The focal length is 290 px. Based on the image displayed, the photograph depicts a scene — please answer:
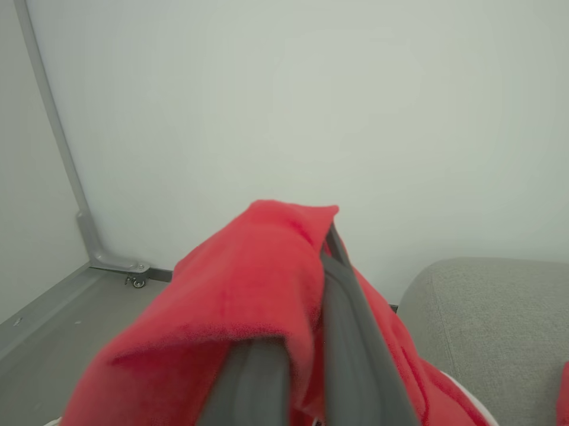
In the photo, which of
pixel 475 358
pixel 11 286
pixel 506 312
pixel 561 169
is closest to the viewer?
pixel 475 358

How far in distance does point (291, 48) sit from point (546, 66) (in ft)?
1.51

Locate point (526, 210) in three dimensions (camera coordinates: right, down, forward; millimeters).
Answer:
(511, -5, 598)

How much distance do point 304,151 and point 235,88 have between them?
0.21 m

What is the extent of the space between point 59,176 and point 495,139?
1.15 meters

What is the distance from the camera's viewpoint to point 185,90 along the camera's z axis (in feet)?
2.39

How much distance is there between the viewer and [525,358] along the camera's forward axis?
290 millimetres

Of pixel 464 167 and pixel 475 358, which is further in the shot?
pixel 464 167

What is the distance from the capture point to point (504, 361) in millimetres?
295

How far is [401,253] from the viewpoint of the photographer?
72.8cm

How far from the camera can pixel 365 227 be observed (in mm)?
729

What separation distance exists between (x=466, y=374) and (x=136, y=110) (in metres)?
0.89

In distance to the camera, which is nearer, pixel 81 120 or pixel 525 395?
pixel 525 395

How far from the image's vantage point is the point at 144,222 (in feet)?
3.10

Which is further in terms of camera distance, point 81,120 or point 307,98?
point 81,120

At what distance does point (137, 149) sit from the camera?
840 mm

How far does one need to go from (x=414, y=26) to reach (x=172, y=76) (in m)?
0.53

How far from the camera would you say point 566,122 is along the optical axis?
0.52 meters

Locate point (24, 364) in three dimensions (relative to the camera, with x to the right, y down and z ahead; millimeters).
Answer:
(-676, 393, 726)

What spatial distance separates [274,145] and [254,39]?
21.7 centimetres

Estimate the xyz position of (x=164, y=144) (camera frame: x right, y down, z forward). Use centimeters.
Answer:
(-32.0, -18.2, 80.7)

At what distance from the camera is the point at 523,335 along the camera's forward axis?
31.6cm

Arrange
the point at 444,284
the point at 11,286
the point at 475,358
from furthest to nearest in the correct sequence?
the point at 11,286 > the point at 444,284 > the point at 475,358
